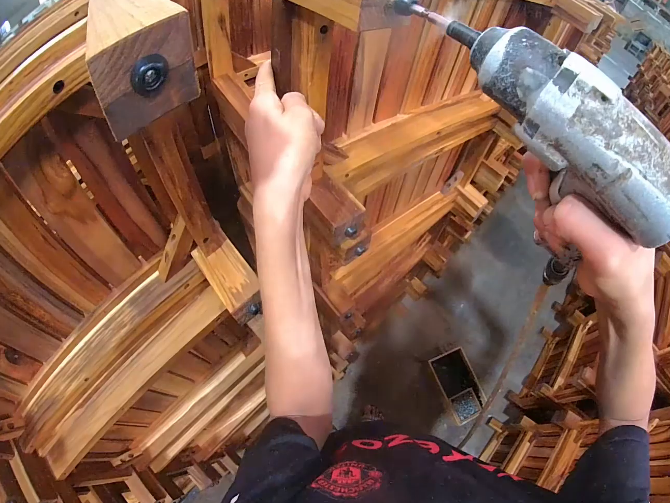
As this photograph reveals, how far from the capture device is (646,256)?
0.114 m

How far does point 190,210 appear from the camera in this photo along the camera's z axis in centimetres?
26.6

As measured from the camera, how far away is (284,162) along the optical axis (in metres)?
0.223

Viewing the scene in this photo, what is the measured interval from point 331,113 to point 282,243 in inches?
8.52

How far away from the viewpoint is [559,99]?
0.094 m

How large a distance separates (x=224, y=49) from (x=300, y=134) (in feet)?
1.385

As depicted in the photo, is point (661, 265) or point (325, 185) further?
point (661, 265)

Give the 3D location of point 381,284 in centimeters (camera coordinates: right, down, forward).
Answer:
(15.0, 10.6, 102.7)

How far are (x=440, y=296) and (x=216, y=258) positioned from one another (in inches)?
59.93

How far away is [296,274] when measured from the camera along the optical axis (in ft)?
0.879

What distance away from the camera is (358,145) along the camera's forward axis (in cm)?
43.5

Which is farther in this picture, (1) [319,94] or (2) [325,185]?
(2) [325,185]

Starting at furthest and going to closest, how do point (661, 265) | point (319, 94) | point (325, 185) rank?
point (661, 265)
point (325, 185)
point (319, 94)

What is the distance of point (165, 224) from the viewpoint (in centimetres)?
31.4

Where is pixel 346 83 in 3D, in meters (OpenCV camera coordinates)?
(0.006, -0.202, 0.348)

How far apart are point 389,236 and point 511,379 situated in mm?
1250

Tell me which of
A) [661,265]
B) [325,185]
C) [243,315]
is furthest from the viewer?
[661,265]

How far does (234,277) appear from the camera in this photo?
319mm

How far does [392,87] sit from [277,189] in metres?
0.284

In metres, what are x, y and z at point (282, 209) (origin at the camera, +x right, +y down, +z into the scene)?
(-0.038, -0.030, 0.228)

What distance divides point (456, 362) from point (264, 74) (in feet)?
4.842

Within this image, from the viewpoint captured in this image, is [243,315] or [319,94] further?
[243,315]

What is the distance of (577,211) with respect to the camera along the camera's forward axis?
122 millimetres
